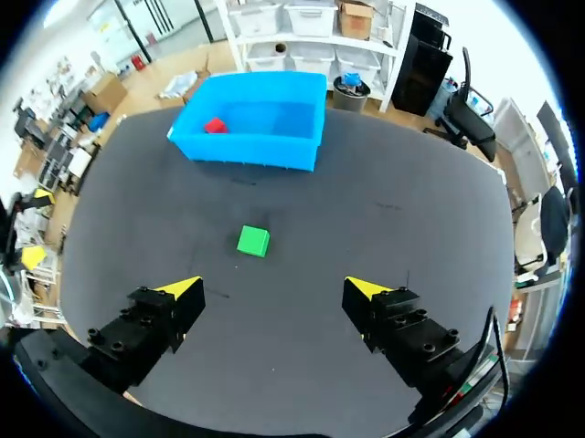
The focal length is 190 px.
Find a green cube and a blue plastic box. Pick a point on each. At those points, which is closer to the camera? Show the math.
Green cube: at (252, 244), depth ≈ 21.7 cm
Blue plastic box: at (271, 111), depth ≈ 32.1 cm
Depths: 21.7 < 32.1
Closer: green cube
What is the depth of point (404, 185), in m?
0.251
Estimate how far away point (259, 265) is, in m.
0.236
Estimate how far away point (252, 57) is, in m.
1.071
